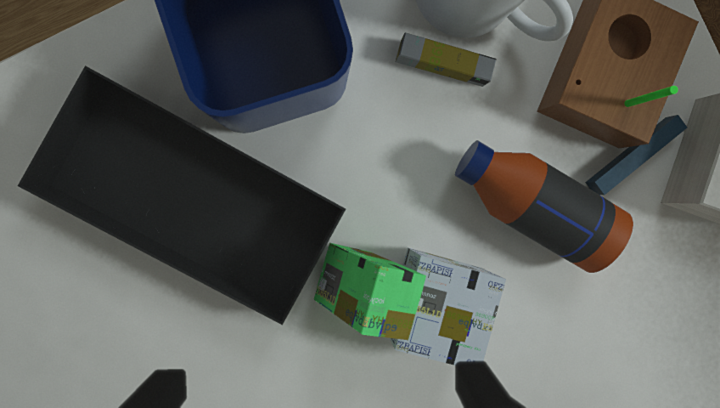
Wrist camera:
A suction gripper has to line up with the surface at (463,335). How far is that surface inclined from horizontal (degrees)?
0

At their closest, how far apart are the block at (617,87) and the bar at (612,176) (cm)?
0.4

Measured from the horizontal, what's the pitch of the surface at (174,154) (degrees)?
0

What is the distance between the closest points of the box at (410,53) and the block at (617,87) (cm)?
4.7

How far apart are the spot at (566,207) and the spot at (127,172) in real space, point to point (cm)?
31.2

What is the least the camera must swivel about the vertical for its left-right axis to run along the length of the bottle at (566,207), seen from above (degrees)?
30

